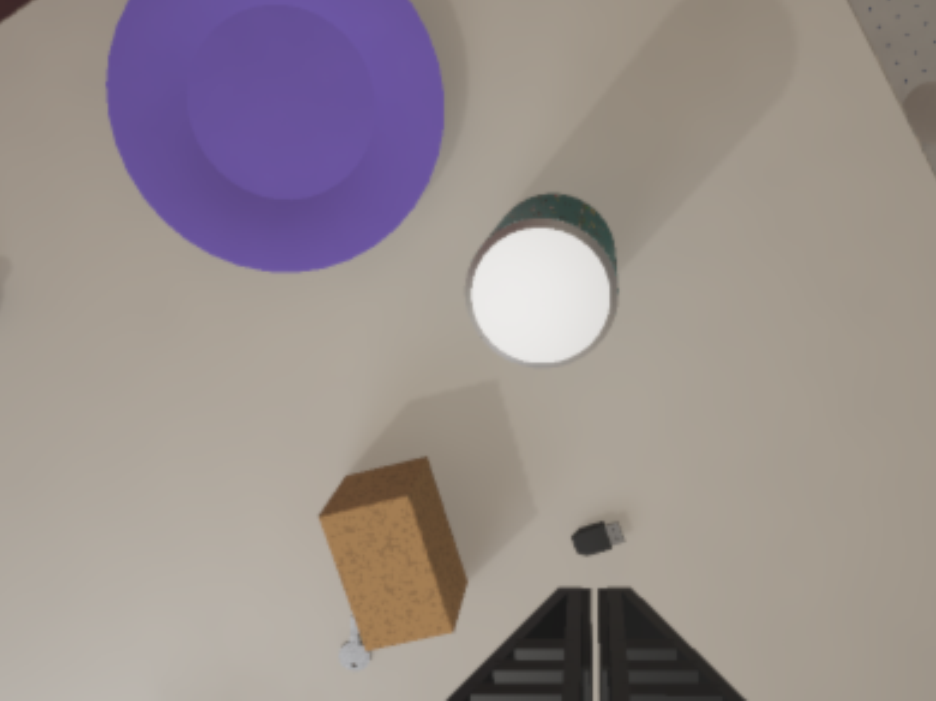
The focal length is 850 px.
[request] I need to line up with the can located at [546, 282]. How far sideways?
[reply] left by 2.1 cm
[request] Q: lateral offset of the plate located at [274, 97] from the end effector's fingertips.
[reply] left by 18.4 cm
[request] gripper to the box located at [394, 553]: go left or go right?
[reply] left
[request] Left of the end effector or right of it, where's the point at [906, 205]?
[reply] right
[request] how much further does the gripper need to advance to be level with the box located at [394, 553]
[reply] 32.8 cm
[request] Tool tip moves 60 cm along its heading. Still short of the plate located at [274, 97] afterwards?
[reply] no
